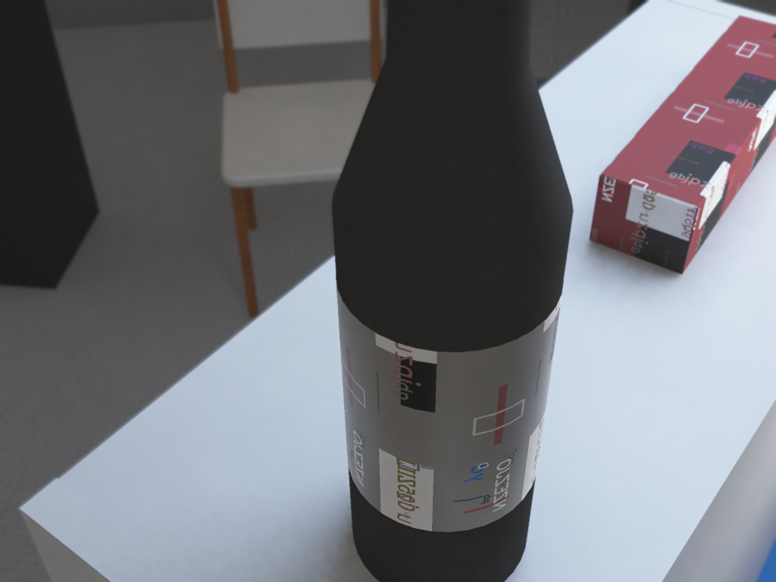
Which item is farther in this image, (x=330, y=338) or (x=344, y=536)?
(x=330, y=338)

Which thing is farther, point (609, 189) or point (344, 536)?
point (609, 189)

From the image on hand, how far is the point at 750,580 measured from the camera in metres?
0.803

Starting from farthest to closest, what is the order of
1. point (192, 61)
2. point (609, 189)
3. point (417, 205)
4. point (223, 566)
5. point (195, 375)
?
point (192, 61), point (609, 189), point (195, 375), point (223, 566), point (417, 205)

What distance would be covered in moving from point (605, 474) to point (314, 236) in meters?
2.555

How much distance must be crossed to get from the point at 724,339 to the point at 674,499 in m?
0.087

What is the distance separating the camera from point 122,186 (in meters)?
3.082

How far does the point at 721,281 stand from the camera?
429 millimetres

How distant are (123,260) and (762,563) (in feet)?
7.418

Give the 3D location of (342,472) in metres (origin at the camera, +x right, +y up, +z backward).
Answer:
(-0.016, -0.065, -0.355)

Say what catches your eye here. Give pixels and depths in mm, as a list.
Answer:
- box (692,152): 437 mm

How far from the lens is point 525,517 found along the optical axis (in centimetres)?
30.9

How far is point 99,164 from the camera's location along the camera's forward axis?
3174 millimetres

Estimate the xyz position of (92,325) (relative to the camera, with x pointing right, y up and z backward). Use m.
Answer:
(-0.787, -0.092, -2.613)

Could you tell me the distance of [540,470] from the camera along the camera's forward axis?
35.4 cm

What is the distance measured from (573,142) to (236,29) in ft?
6.956

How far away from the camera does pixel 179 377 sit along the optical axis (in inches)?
97.24

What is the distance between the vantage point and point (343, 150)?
7.858 ft
